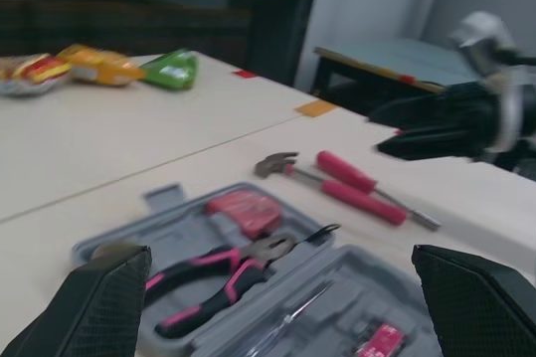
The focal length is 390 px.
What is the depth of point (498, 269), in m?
0.076
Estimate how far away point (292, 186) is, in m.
0.462
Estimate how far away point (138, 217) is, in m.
0.352
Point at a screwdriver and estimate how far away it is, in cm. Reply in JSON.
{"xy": [329, 162], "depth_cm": 50.2}
